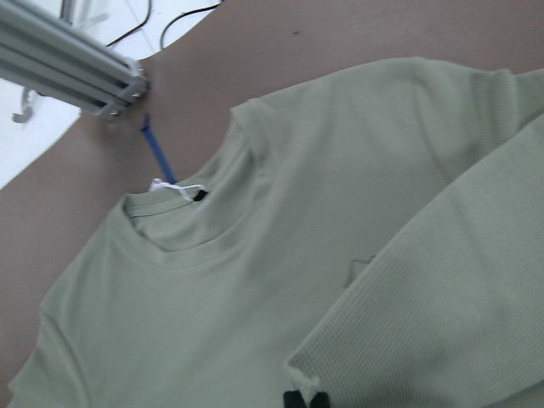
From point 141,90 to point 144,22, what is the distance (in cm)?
21.1

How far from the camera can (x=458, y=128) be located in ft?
1.038

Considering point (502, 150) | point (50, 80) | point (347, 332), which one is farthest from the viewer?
point (50, 80)

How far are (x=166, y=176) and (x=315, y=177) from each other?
16.1 cm

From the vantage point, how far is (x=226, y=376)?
0.367 meters

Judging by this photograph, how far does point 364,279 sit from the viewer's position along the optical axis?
0.198 meters

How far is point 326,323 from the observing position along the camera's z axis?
0.185 meters

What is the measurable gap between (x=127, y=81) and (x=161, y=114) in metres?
0.046

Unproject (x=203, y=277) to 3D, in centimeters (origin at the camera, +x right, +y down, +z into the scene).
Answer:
(-6.8, 7.3, 38.5)

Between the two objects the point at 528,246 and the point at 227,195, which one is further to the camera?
the point at 227,195

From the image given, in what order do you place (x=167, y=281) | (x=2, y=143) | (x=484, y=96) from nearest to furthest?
(x=484, y=96)
(x=167, y=281)
(x=2, y=143)

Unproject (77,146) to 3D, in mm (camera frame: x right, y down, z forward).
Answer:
(-226, -65, 455)

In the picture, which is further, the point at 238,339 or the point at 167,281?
the point at 167,281

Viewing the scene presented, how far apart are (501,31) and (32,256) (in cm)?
53.5

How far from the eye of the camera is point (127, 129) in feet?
1.417

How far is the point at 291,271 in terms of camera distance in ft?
1.160

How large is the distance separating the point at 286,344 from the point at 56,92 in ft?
1.018

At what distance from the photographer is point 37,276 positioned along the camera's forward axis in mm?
465

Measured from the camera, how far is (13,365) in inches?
18.49

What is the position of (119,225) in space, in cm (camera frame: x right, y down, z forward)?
(-16.7, 2.5, 42.6)

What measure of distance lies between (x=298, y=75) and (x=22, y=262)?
15.55 inches

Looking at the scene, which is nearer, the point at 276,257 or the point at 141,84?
the point at 276,257

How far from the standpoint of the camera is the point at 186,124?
1.333 ft
